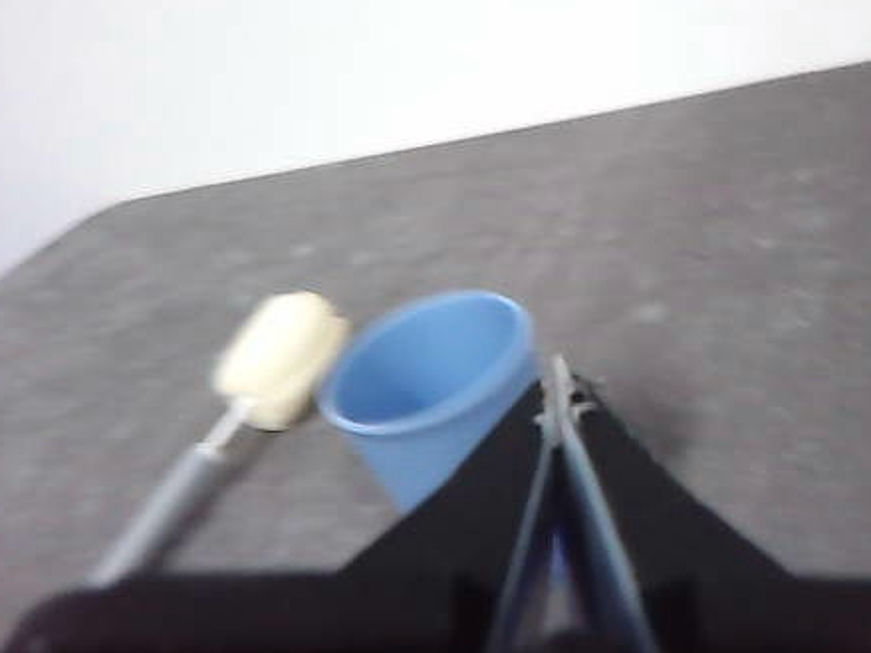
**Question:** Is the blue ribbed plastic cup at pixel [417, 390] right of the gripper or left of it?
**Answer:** left

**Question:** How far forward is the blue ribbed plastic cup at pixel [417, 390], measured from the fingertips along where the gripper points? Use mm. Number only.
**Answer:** 219

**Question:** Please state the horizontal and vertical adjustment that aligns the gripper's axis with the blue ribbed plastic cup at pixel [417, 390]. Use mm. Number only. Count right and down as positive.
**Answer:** (-61, 131)

